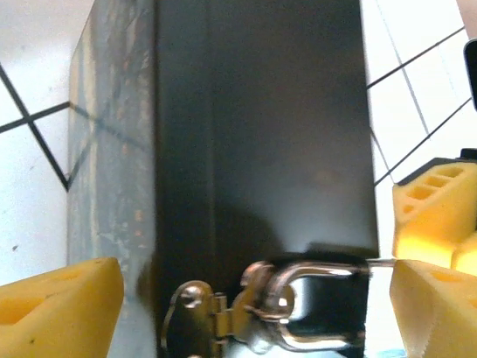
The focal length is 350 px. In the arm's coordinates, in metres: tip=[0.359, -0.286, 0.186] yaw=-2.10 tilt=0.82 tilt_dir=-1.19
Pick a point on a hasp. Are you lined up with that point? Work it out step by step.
Hasp: at (203, 315)
Where the gripper would land, going straight down: (256, 276)
Error right in the image: about -0.015 m
Error up in the image: about -0.009 m
Image right, in the arm's axes = (cos(yaw), sin(yaw)) = (cos(-2.10), sin(-2.10)) = (-0.505, -0.863)
Image up, in the arm's axes = (-sin(yaw), cos(yaw)) = (0.863, -0.505)
Move = error right * image right + error up * image up = -0.015 * (-0.505, -0.863) + (-0.009) * (0.863, -0.505) = (0.000, 0.017) m
Goal = tip + move = (0.359, -0.286) + (0.000, 0.017) = (0.359, -0.269) m
Length of the move = sqrt(0.000^2 + 0.017^2) = 0.017 m
Lined up (within 0.02 m)? 0.017 < 0.02, so yes
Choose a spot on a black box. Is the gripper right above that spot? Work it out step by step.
Black box: at (262, 113)
Where the gripper would land, going straight down: (256, 276)
Error right in the image: about 0.003 m
Error up in the image: about 0.046 m
Image right, in the arm's axes = (cos(yaw), sin(yaw)) = (cos(-2.10), sin(-2.10)) = (-0.505, -0.863)
Image up, in the arm's axes = (-sin(yaw), cos(yaw)) = (0.863, -0.505)
Move = error right * image right + error up * image up = 0.003 * (-0.505, -0.863) + 0.046 * (0.863, -0.505) = (0.038, -0.026) m
Goal = tip + move = (0.359, -0.286) + (0.038, -0.026) = (0.397, -0.312) m
Length of the move = sqrt(0.038^2 + (-0.026)^2) = 0.046 m
Lined up (within 0.02 m)? 0.046 >= 0.02, so no
